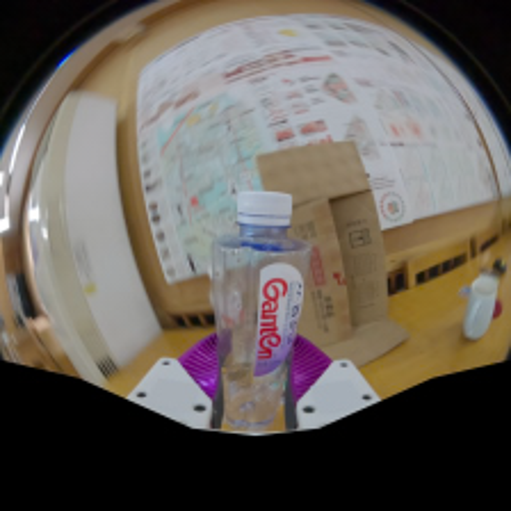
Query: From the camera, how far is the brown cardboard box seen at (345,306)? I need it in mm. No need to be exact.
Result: 353 mm
